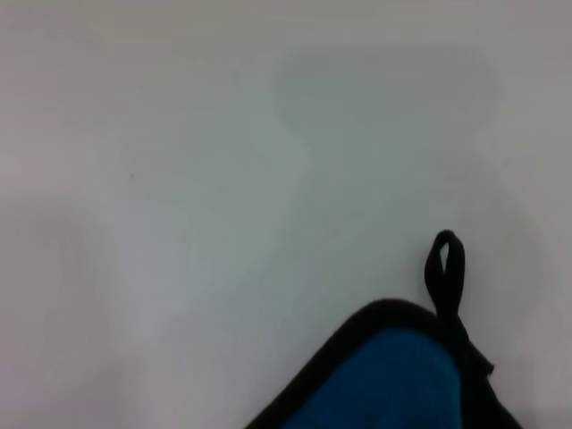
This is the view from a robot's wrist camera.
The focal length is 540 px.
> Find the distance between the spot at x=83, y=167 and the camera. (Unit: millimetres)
237 mm
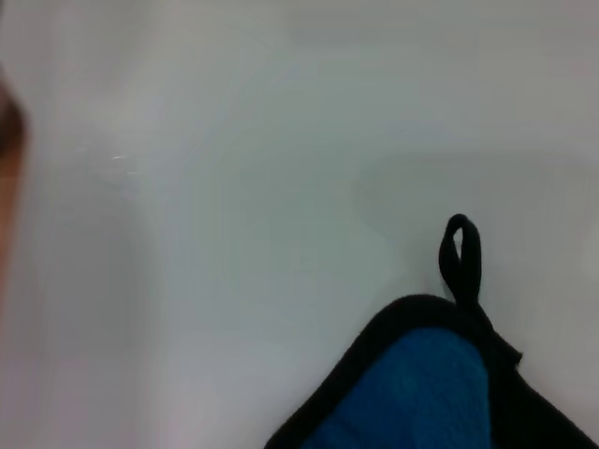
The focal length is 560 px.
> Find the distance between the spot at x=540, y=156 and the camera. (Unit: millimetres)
239 mm
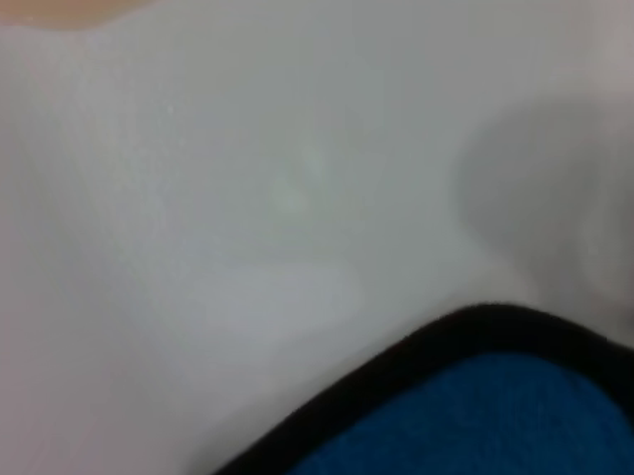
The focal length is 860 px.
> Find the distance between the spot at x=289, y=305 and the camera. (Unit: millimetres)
194 mm
